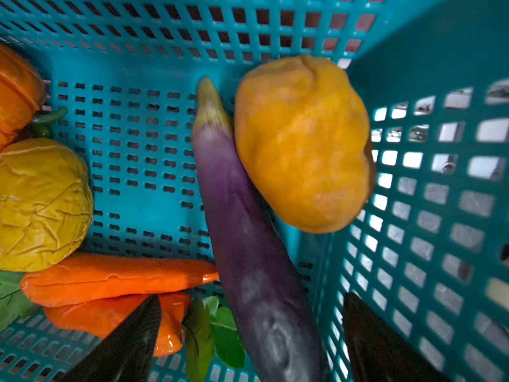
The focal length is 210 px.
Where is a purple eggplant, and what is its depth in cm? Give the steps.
Pixel: (245, 215)
Opposite edges: (212, 248), (273, 226)
Size in pixels = sqrt((273 - 212)^2 + (248 - 226)^2) = 65 px
True size: about 3.8 cm
Depth = focal length * true size / size in pixels = 210 * 3.8 / 65 = 12.3 cm
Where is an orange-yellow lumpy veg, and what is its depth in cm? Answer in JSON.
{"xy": [304, 142], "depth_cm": 9.4}
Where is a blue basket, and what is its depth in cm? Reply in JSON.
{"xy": [178, 40], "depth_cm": 12.4}
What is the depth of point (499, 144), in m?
0.067
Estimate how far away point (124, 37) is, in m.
0.129
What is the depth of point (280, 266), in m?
0.120
